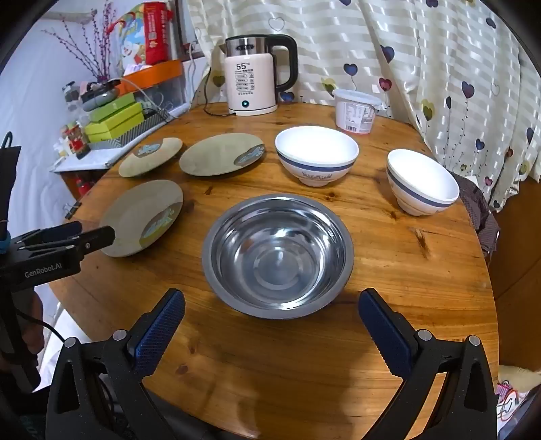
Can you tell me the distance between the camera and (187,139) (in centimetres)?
42.5

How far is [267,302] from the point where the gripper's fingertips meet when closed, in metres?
0.056

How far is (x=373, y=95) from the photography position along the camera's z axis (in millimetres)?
525

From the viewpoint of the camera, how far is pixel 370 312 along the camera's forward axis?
0.287ft

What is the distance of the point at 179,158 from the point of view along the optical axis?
36.7 centimetres

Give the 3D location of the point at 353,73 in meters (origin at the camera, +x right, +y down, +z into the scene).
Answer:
(0.271, -0.506, 0.492)

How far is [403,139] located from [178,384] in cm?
61.8

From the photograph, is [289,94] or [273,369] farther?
[289,94]

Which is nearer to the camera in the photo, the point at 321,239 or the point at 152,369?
the point at 152,369

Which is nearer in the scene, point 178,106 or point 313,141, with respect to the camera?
point 313,141

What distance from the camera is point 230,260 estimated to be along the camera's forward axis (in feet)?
0.621

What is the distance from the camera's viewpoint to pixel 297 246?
0.691 feet

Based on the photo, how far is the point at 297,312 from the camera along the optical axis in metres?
0.132

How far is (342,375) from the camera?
0.130m

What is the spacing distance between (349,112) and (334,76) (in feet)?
0.962

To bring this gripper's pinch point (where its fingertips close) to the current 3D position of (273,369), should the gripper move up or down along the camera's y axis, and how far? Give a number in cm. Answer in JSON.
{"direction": "down", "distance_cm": 7.5}

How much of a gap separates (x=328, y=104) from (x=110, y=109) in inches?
28.23

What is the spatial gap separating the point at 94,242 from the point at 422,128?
866 mm

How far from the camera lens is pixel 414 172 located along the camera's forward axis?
240 millimetres

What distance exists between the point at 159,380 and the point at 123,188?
34.3cm

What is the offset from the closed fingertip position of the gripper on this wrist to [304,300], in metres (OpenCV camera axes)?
(0.029, 0.025, 0.044)

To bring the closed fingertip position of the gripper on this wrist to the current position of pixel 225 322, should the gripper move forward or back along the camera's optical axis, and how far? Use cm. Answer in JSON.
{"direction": "forward", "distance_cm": 3.9}

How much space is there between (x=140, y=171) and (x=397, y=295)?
1.477ft

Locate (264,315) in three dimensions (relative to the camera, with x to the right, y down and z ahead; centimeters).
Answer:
(-0.4, 5.8, 13.3)

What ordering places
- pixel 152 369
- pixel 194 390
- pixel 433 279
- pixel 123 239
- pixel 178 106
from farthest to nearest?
pixel 178 106
pixel 123 239
pixel 433 279
pixel 194 390
pixel 152 369

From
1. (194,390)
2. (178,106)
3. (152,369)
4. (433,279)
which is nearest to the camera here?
(152,369)

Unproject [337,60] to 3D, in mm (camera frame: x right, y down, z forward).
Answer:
(218, -544, 476)
